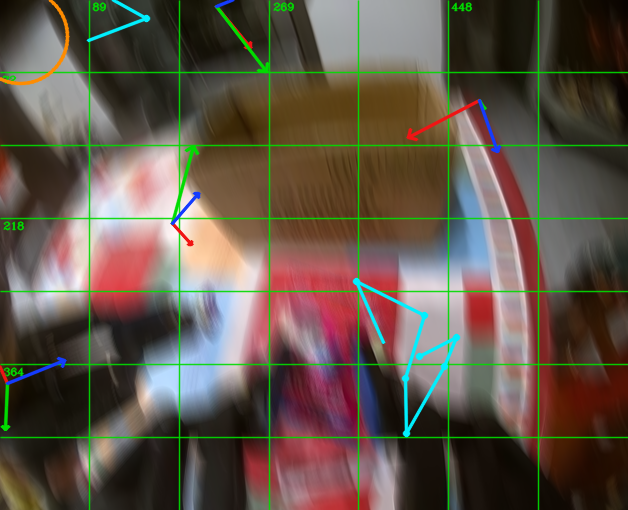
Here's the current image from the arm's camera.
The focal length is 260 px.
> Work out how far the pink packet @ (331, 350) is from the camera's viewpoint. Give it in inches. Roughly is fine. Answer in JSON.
{"result_in": 4}
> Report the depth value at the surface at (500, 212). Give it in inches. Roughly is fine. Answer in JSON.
{"result_in": 11}
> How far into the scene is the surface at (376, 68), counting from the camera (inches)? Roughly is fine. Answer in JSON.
{"result_in": 39}
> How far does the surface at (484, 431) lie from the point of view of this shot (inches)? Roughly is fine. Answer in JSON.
{"result_in": 2}
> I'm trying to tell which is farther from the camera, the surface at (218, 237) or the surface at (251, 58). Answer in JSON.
{"result": "surface at (251, 58)"}
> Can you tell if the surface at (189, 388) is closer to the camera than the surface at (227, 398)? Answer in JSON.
{"result": false}
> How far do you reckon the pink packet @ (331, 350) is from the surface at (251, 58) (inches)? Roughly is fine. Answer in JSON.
{"result_in": 142}
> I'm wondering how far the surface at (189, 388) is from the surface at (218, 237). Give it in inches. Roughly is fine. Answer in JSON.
{"result_in": 8}
